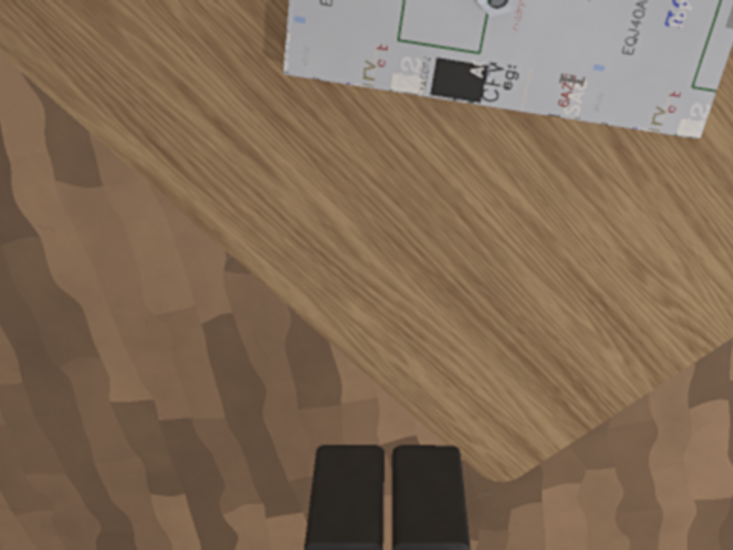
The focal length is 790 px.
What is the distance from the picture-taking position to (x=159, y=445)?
1.688 ft

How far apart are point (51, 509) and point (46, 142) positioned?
262 mm

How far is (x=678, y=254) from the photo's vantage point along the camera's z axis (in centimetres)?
43.1

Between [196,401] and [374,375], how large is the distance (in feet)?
0.37

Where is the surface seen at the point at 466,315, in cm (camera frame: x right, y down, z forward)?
(5.8, 2.3, 45.7)

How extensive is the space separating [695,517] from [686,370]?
12.2 centimetres

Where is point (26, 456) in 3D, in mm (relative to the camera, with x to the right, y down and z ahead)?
(-219, 117, 524)

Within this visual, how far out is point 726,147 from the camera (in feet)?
1.32

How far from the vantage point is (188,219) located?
438 millimetres

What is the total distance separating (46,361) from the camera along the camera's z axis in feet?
1.60

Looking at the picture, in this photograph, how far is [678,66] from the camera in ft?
1.20

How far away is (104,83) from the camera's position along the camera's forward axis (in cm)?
40.4

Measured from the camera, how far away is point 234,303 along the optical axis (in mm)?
462

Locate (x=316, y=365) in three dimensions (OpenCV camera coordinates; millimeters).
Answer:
(-30, 55, 479)

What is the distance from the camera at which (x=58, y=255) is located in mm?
453

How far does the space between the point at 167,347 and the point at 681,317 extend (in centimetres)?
30.2
